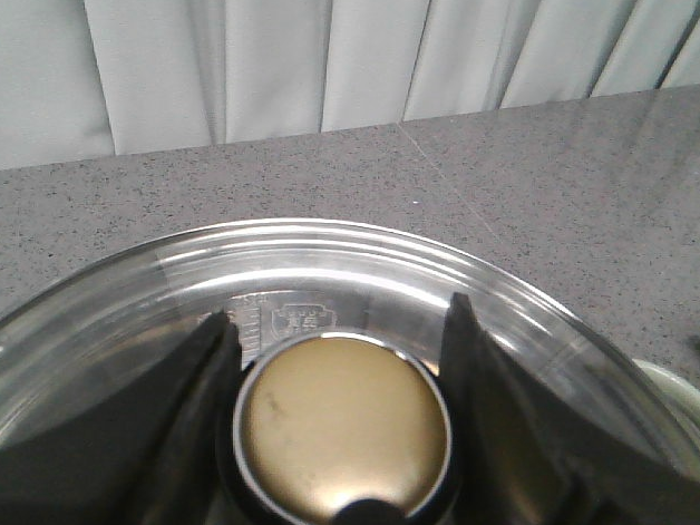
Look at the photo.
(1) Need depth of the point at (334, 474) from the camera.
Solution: Approximately 3.5 inches
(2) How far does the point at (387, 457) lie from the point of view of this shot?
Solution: Approximately 3.7 inches
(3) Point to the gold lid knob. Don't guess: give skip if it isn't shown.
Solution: (343, 423)
